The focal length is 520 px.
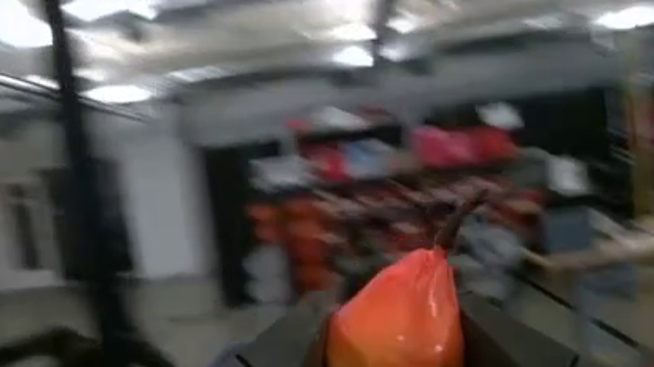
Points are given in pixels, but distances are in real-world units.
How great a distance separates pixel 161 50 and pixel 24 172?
1.72 meters

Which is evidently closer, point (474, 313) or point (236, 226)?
point (474, 313)

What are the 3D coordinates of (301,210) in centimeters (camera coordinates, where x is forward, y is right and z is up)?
(279.0, -13.7, -15.2)

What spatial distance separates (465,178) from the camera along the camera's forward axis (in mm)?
2328

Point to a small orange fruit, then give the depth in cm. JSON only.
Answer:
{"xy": [397, 351], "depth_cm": 8.8}

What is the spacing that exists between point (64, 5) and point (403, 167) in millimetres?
1813

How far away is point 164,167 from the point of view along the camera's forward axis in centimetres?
535.1

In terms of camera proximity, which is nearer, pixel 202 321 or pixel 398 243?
pixel 398 243

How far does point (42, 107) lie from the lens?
474.7 centimetres

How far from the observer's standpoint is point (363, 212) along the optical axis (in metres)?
2.39

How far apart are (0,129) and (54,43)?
4878 millimetres

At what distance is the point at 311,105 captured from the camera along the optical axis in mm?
5112

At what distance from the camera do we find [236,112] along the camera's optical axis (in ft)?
17.09

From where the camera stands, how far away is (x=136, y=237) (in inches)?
212.43

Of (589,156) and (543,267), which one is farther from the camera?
(589,156)

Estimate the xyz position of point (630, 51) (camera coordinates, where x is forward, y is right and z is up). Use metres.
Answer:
(4.735, 2.796, 1.208)

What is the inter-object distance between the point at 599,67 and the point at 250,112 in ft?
11.02

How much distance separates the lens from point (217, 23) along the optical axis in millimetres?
4260
